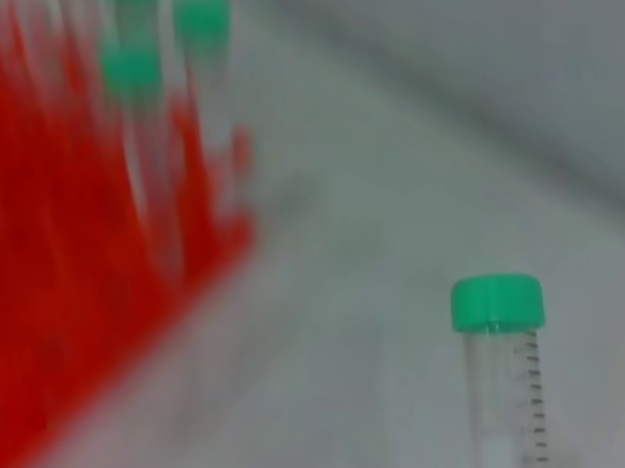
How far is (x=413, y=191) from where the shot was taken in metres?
0.467

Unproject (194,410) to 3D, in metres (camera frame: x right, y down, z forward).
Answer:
(-0.053, 0.079, 0.370)

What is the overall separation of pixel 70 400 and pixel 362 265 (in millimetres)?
158

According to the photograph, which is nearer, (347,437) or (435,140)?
(347,437)

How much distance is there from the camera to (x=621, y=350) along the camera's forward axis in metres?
0.392

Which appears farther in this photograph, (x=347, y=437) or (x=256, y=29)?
(x=256, y=29)

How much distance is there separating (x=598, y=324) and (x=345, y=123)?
7.68 inches

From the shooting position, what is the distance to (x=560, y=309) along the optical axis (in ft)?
1.343

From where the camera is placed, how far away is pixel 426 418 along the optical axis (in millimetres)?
367

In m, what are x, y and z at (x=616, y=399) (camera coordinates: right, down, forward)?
(0.137, 0.075, 0.373)

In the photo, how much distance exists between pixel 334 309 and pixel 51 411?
0.455ft

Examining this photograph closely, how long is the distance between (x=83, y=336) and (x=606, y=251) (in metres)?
0.268

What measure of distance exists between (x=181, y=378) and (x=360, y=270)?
108 mm

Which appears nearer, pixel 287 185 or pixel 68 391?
pixel 68 391

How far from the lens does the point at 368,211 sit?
45.5 cm

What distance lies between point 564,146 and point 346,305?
160 mm

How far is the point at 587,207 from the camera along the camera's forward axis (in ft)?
1.511

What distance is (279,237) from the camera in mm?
442

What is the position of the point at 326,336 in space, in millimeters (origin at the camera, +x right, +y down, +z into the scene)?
(7, 50, 397)

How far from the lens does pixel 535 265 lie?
429mm

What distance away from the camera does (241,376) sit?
0.382 meters
